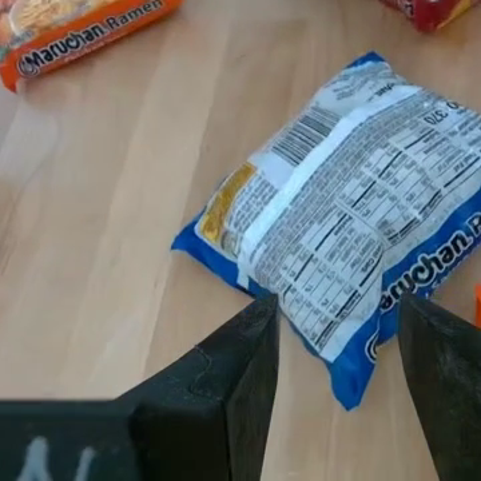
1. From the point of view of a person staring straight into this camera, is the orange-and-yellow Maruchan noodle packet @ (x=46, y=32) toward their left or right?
Right
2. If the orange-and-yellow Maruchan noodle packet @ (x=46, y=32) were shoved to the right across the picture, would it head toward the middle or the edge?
The middle
